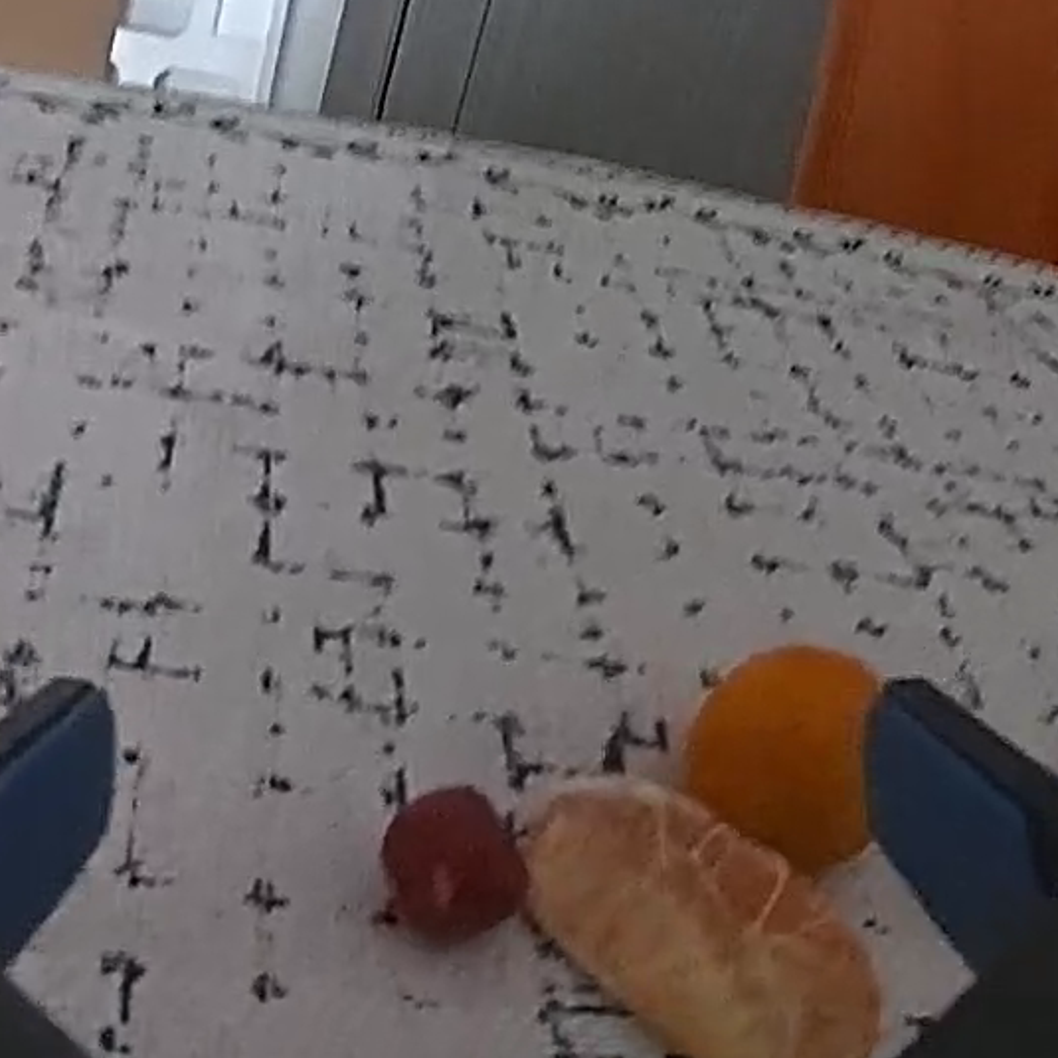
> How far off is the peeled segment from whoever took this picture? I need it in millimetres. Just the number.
218
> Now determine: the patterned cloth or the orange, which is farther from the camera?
patterned cloth
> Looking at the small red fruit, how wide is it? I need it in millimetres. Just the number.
23
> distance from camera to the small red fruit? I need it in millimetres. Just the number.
220
